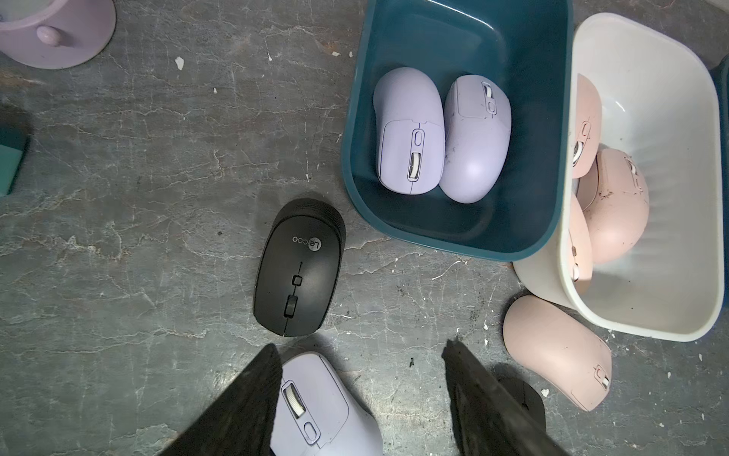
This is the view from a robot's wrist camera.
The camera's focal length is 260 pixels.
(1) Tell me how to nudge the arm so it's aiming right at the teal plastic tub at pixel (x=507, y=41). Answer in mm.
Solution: right: 148, then up: 121
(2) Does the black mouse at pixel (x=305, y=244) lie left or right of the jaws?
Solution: left
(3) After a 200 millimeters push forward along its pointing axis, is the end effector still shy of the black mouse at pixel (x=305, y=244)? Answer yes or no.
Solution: no
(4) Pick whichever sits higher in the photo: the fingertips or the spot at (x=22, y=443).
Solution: the fingertips
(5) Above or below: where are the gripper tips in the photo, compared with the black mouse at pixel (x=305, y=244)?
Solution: below
